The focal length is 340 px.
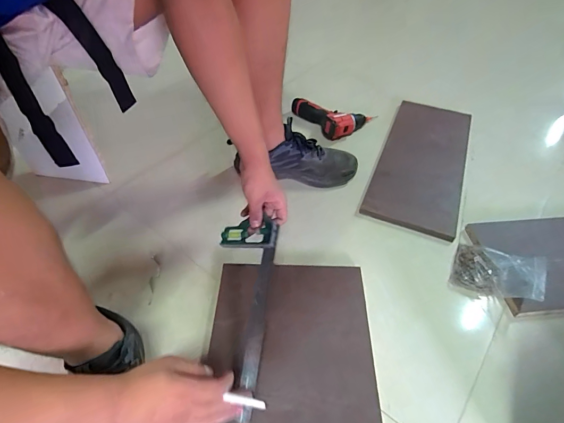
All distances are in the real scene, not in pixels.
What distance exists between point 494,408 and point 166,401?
1.553ft

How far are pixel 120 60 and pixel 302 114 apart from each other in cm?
57.8

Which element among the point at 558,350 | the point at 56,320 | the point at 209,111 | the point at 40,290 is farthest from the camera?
the point at 209,111

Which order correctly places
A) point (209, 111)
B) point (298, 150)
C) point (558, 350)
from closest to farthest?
point (558, 350) < point (298, 150) < point (209, 111)

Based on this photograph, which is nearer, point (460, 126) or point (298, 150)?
point (298, 150)

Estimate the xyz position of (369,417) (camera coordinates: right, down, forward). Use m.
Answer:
(0.126, 0.297, 0.488)

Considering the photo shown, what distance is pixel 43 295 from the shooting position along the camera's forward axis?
315mm

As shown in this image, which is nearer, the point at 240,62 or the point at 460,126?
the point at 240,62

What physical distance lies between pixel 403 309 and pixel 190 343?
37.9 cm

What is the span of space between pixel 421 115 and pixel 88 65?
861 millimetres

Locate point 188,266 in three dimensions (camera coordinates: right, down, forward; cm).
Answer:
(-17.9, 10.7, 66.0)

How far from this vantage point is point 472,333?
593 mm

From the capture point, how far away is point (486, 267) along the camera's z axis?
618mm

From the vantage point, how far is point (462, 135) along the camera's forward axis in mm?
929

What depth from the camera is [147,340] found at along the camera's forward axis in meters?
0.571

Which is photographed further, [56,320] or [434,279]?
[434,279]

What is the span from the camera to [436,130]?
97.3cm

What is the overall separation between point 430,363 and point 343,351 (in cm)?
14.5

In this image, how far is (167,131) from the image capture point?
0.907 m

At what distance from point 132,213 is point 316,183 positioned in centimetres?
44.8

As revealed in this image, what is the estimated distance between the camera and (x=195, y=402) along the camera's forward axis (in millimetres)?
406

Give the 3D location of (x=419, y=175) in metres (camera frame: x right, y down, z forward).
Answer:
(0.339, -0.089, 0.839)

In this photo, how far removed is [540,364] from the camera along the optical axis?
1.802ft
